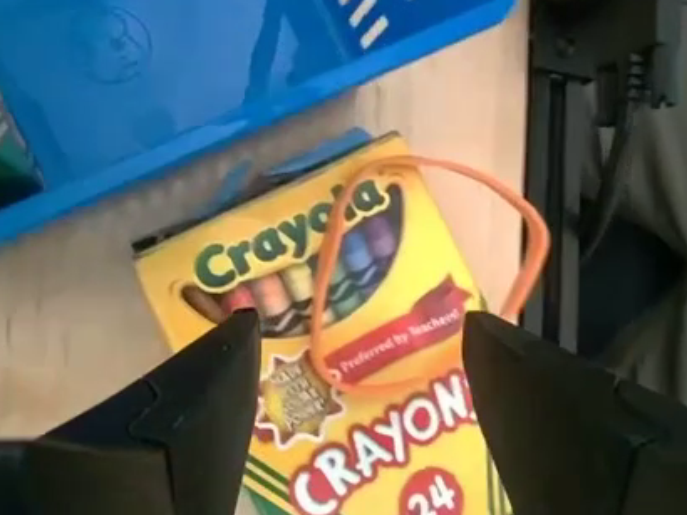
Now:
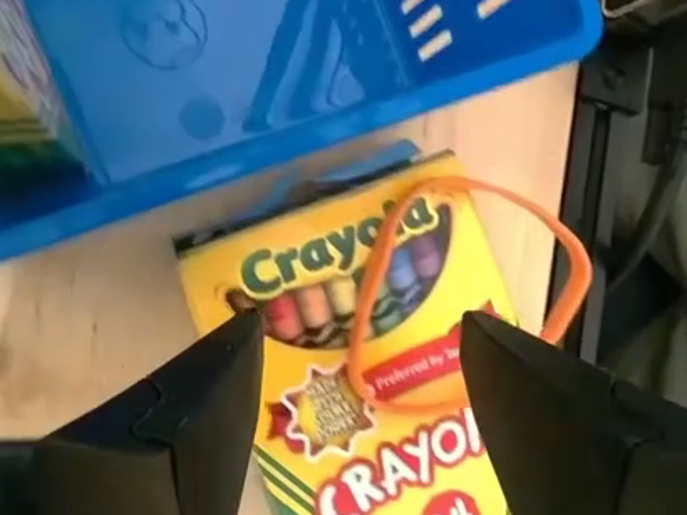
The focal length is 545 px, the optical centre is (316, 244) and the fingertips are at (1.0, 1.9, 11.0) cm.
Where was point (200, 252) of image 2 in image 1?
[153, 252]
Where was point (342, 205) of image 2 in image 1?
[290, 194]
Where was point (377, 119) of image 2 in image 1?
[318, 96]
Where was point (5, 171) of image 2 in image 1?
out of view
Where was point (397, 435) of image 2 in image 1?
[368, 416]
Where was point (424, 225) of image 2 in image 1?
[376, 206]
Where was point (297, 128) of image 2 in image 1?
[242, 112]
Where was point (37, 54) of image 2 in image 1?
out of view
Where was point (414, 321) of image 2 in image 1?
[374, 301]
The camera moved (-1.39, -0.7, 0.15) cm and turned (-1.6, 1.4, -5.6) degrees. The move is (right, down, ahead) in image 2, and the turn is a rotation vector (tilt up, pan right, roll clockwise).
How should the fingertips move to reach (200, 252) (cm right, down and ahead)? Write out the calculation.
Same point in image 1: (153, 252)
Lens distortion: small
With the camera's turn undone = (153, 252) rotated by (1.6, -1.4, 5.6) degrees = (139, 220)
Shift in x = 139 - 200 = -61 px
Pixels from centre = 139 - 316 = -177 px
Depth = (focal length * move right - pixels from centre * move ahead) / shift = (545 * (-1.39) - (-177) * 0.15) / (-61) = (-757.55 - (-26.55)) / (-61) = -731 / (-61) = 12.0 cm
Right of the camera = (x - centre x) * depth / focal length = (200 - 316) * 12.0 / 545 = -2.6 cm
Down from the camera = (y - centre y) * depth / focal length = (252 - 244) * 12.0 / 545 = 0.2 cm
Offset = (right, down, depth) - fingertips = (-2.6, 0.2, 12.0) - (1.0, 1.9, 11.0) = (-3.6, -1.7, 1.0) cm
Between the fingers? no
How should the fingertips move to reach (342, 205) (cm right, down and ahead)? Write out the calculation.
Same point in image 1: (290, 194)
Lens distortion: small
With the camera's turn undone = (290, 194) rotated by (1.6, -1.4, 5.6) degrees = (282, 176)
Shift in x = 282 - 342 = -60 px
Pixels from centre = 282 - 316 = -34 px
Depth = (focal length * move right - pixels from centre * move ahead) / shift = (545 * (-1.39) - (-34) * 0.15) / (-60) = (-757.55 - (-5.1)) / (-60) = -752.45 / (-60) = 12.5 cm
Right of the camera = (x - centre x) * depth / focal length = (342 - 316) * 12.5 / 545 = 0.6 cm
Down from the camera = (y - centre y) * depth / focal length = (205 - 244) * 12.5 / 545 = -0.9 cm
Offset = (right, down, depth) - fingertips = (0.6, -0.9, 12.5) - (1.0, 1.9, 11.0) = (-0.4, -2.8, 1.5) cm
Between the fingers? no
